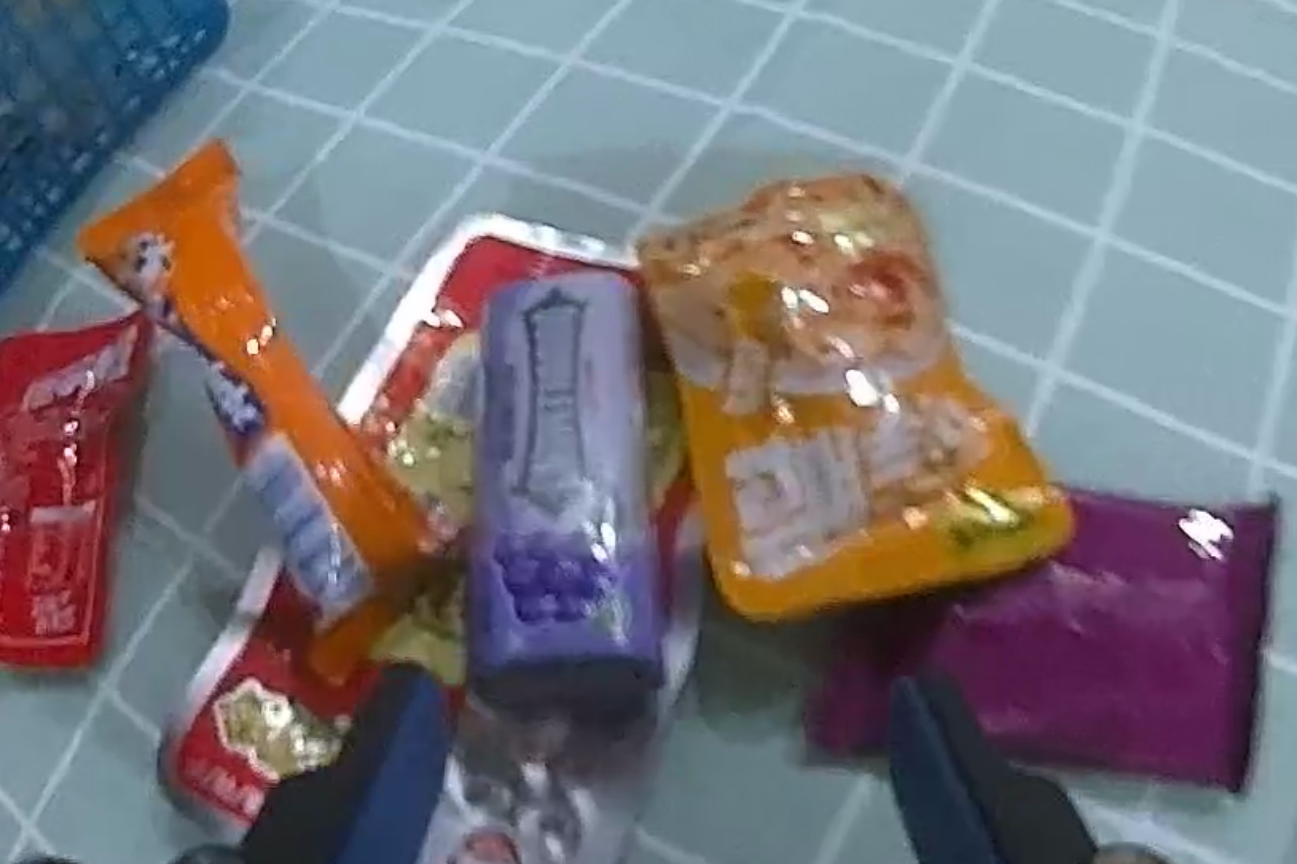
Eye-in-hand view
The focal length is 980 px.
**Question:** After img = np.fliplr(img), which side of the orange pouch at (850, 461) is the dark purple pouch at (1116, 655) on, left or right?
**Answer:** left

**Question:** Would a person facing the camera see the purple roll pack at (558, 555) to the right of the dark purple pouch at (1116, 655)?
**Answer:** yes

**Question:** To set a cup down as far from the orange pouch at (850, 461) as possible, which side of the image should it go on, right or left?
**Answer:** left

